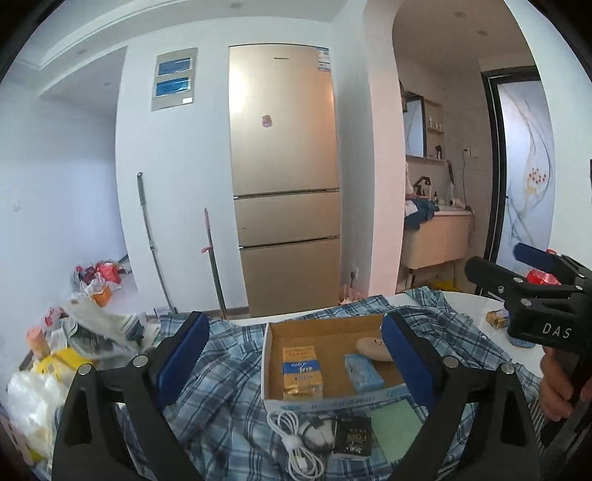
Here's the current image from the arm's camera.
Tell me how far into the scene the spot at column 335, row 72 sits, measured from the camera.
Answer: Roughly 1.36 m
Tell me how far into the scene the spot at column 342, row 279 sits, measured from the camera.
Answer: Roughly 1.83 m
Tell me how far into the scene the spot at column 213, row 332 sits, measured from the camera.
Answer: Roughly 0.43 m
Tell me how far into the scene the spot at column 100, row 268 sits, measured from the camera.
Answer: Roughly 1.96 m
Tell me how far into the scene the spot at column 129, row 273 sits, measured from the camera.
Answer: Roughly 2.54 m
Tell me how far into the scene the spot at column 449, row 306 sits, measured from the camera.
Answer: Roughly 0.46 m
